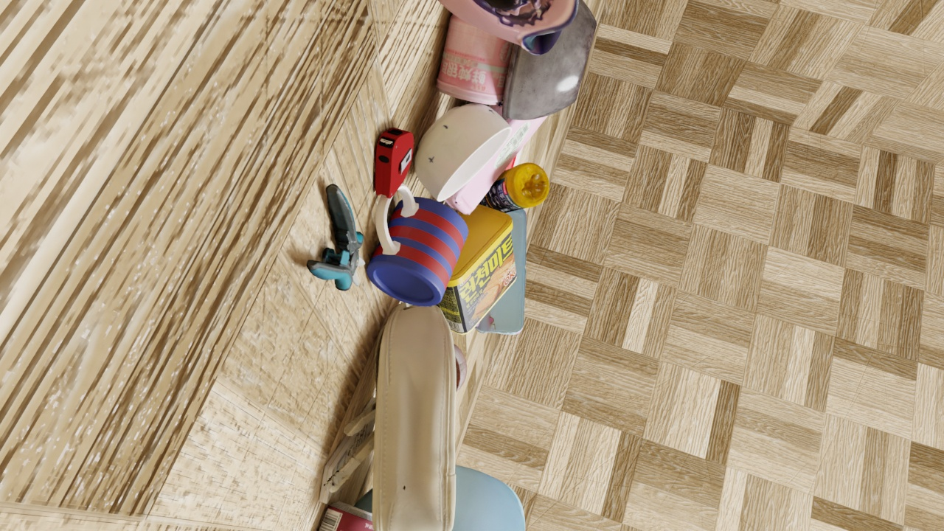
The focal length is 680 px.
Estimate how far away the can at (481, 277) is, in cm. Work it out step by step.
Edge pixels: (498, 210), (464, 333)
True span ≈ 15.8 cm
Span in pixels = √((498 - 464)² + (333 - 210)²) = 128 px
Distance from the camera = focal length × true span / span in pixels = 680 × 15.8 / 128 = 83.9 cm
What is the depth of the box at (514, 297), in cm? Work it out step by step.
Edge pixels: (524, 210), (492, 333)
True span ≈ 18.6 cm
Span in pixels = √((524 - 492)² + (333 - 210)²) = 127 px
Distance from the camera = focal length × true span / span in pixels = 680 × 18.6 / 127 = 99.6 cm
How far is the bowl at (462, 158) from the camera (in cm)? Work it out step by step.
Edge pixels: (420, 182), (493, 109)
True span ≈ 10.2 cm
Span in pixels = √((493 - 420)² + (182 - 109)²) = 103 px
Distance from the camera = focal length × true span / span in pixels = 680 × 10.2 / 103 = 67.3 cm
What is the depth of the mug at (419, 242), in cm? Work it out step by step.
Edge pixels: (441, 202), (398, 300)
True span ≈ 9.9 cm
Span in pixels = √((441 - 398)² + (300 - 202)²) = 107 px
Distance from the camera = focal length × true span / span in pixels = 680 × 9.9 / 107 = 62.9 cm
